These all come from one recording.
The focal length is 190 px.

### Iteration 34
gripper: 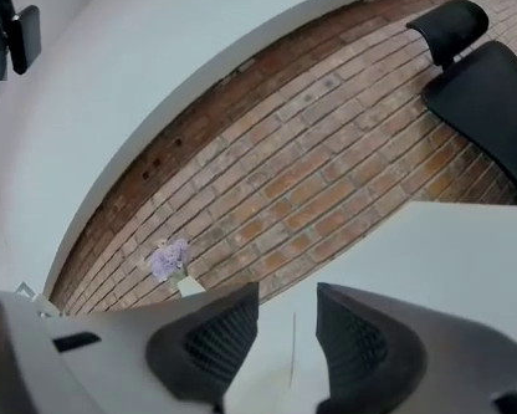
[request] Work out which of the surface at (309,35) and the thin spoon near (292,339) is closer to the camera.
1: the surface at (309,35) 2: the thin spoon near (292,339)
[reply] 2

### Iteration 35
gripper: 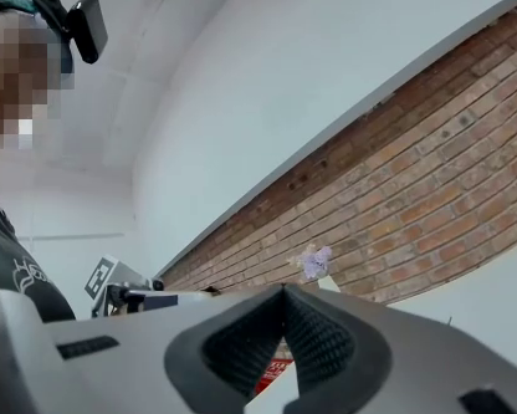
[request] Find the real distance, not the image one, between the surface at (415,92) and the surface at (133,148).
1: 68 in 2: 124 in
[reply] 2
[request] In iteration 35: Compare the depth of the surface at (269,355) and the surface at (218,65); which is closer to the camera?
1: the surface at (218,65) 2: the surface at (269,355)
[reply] 2
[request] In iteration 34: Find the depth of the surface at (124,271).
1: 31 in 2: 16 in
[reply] 1
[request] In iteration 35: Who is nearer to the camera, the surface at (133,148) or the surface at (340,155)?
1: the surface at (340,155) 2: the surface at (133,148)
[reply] 1
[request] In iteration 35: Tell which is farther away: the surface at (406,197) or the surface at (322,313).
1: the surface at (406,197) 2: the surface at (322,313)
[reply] 1
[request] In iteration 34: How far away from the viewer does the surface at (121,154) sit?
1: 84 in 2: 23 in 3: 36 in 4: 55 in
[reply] 2
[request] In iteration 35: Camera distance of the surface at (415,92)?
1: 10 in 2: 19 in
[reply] 2
